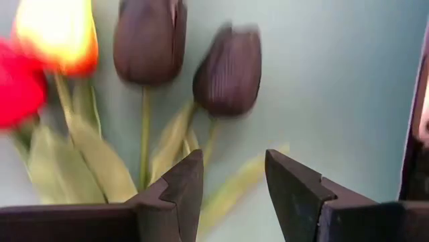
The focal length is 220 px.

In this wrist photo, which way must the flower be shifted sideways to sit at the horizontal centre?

Right

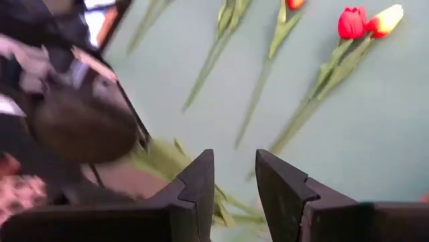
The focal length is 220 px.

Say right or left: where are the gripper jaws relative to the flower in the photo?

Left

